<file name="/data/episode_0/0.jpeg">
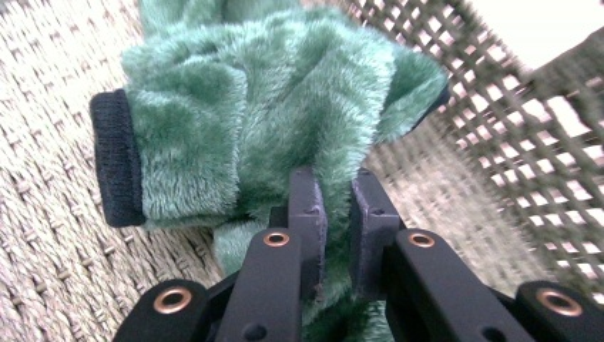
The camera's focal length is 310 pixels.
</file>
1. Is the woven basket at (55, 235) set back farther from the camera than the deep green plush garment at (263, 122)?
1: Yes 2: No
1: Yes
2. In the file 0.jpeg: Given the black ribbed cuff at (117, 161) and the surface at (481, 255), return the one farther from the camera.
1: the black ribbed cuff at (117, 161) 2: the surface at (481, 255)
2: the surface at (481, 255)
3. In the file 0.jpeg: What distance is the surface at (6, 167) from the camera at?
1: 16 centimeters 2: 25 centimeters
1: 16 centimeters
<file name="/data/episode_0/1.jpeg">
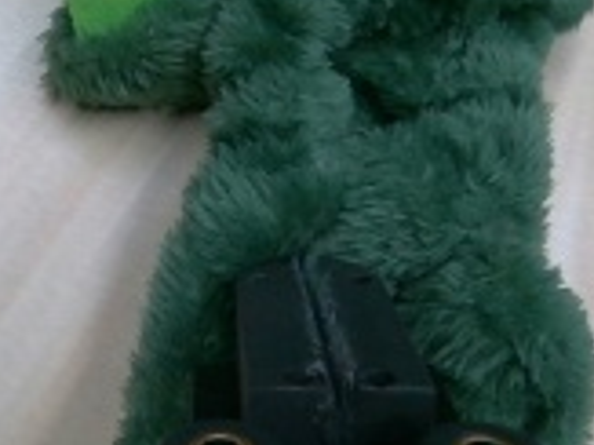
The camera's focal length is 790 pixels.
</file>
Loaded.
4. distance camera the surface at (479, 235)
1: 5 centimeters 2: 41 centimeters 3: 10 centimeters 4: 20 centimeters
3: 10 centimeters
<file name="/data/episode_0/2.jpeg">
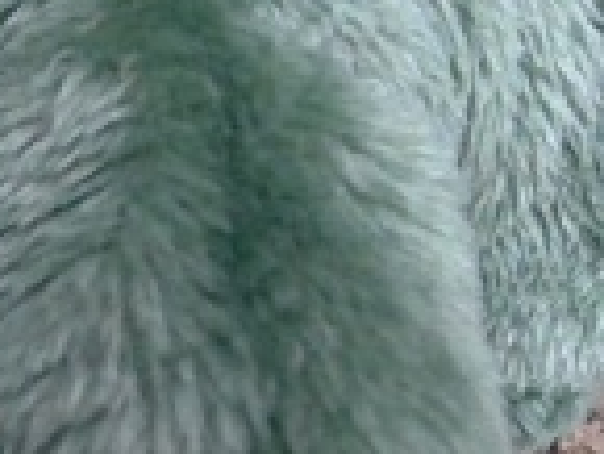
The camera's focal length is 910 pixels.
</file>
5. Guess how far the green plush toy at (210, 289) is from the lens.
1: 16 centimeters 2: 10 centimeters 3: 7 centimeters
3: 7 centimeters
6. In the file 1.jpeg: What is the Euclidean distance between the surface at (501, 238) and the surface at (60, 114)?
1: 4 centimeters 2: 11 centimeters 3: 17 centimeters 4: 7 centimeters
4: 7 centimeters
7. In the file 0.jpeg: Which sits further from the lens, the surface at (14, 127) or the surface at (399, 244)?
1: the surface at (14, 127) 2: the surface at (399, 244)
1: the surface at (14, 127)
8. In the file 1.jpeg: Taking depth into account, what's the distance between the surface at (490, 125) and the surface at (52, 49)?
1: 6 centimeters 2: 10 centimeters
1: 6 centimeters
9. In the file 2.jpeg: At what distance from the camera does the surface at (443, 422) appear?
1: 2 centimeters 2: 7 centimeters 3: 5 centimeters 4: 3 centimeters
2: 7 centimeters
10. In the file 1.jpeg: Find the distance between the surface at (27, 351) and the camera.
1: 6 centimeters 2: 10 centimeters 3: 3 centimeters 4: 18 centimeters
2: 10 centimeters
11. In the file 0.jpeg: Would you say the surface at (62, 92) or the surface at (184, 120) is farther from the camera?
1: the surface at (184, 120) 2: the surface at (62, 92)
2: the surface at (62, 92)
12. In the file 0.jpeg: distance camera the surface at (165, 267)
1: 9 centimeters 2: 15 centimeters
2: 15 centimeters
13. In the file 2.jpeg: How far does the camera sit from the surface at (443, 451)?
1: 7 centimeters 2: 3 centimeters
1: 7 centimeters
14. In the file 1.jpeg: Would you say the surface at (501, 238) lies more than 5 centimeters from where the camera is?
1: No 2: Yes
2: Yes
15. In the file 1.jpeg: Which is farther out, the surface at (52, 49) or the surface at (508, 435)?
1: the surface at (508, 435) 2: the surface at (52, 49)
2: the surface at (52, 49)
